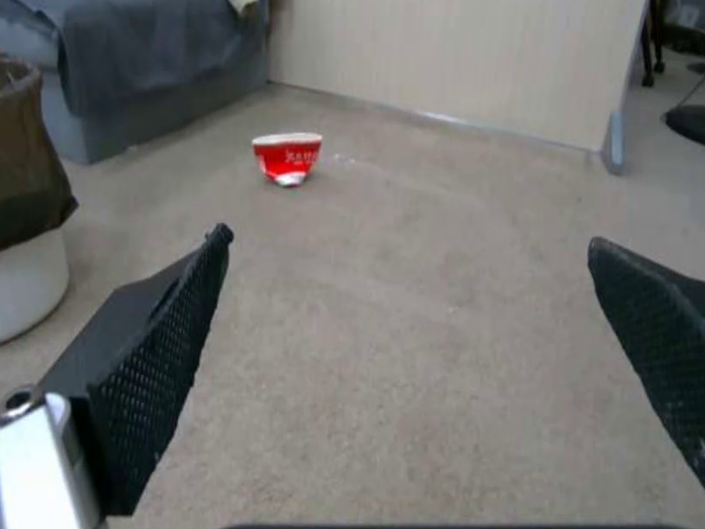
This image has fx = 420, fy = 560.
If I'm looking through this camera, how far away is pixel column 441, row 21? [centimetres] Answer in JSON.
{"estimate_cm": 130.0}

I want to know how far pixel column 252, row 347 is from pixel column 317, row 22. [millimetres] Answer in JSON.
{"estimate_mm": 1109}

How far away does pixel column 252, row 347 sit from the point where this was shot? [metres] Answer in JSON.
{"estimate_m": 0.603}

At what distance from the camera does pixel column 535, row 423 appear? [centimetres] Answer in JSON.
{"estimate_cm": 51.6}

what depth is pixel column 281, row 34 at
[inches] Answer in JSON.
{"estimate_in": 59.9}

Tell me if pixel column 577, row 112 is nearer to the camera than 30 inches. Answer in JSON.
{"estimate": false}

